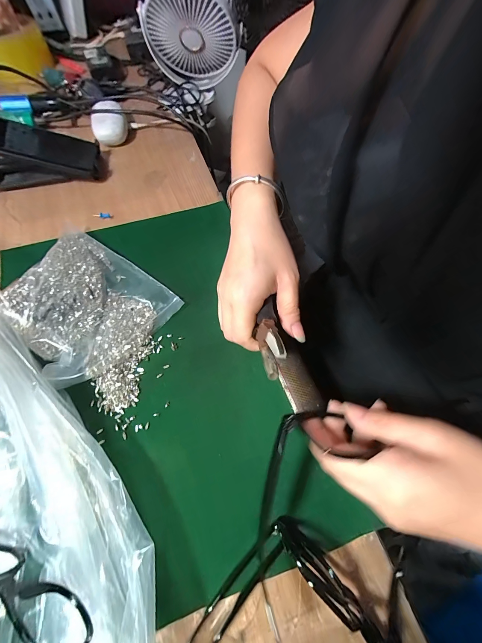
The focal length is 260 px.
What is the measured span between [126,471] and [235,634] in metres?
0.15

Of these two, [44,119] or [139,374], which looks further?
[44,119]

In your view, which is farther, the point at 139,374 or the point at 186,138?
the point at 186,138

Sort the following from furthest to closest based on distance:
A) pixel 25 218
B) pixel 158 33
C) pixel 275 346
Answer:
pixel 158 33 → pixel 25 218 → pixel 275 346

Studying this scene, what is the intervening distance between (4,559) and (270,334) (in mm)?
287

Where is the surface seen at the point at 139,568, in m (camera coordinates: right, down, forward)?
(-0.075, 0.183, 0.197)

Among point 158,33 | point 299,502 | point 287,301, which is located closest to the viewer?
point 287,301

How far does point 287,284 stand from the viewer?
0.702 feet

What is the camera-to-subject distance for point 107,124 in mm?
425

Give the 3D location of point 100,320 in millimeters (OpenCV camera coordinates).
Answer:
(-157, -1, 294)

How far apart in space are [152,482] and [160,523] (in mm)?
33

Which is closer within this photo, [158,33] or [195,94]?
[158,33]

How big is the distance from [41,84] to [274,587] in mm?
817

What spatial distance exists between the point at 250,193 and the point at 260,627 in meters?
0.35

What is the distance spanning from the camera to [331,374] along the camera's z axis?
13.65 inches

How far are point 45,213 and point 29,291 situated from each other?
154 mm

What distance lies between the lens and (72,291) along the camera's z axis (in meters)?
0.30

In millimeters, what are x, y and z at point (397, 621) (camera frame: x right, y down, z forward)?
(124, 238, 213)

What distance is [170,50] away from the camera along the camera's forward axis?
1.529 feet

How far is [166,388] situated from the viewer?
0.28 meters

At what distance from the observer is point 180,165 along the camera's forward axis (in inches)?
17.02

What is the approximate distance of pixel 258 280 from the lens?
0.671 feet

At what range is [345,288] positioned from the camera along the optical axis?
33.0 cm
